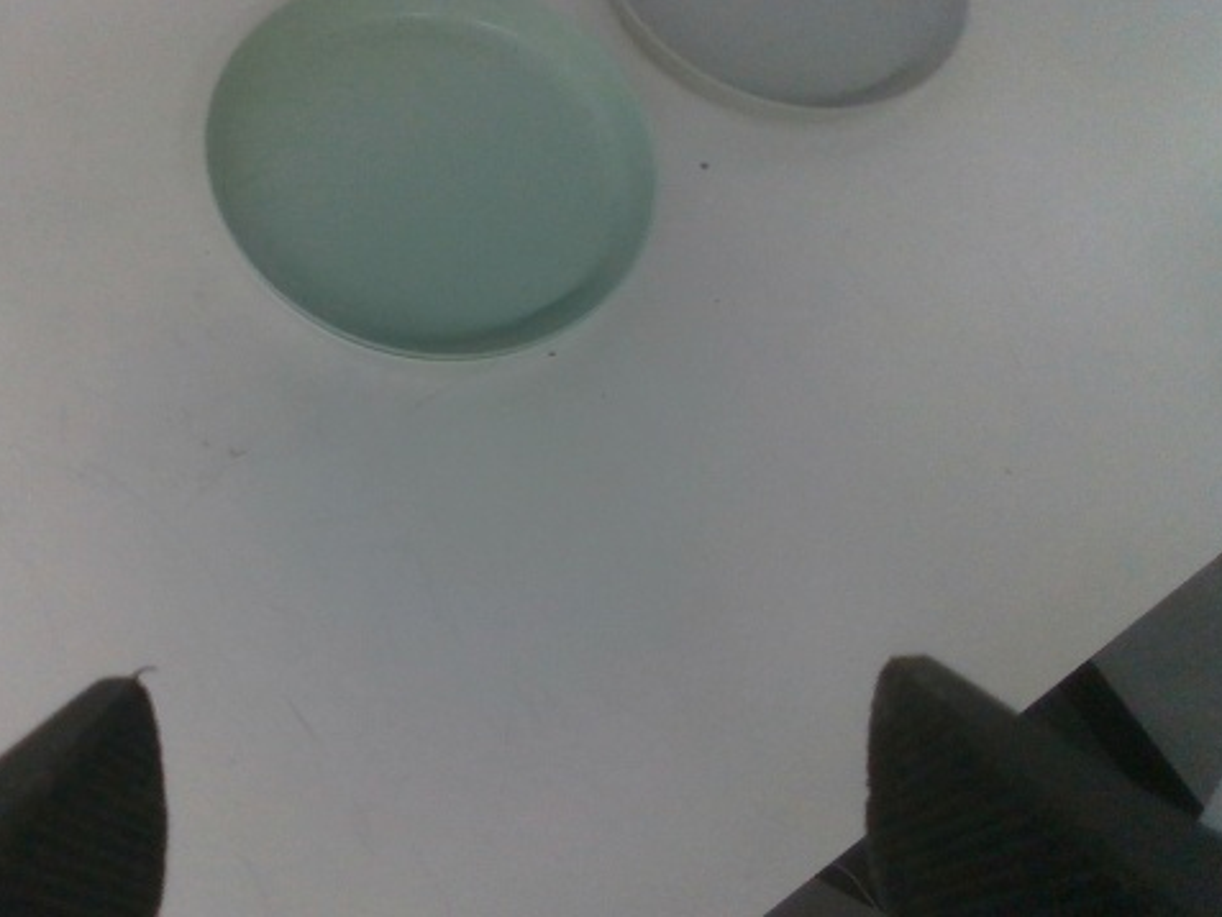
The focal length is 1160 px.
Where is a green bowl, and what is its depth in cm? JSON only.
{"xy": [426, 167], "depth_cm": 48.6}
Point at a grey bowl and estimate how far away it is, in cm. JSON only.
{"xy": [798, 34], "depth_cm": 54.5}
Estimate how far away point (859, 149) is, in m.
0.526
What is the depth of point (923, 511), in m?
0.463
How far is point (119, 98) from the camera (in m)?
0.478
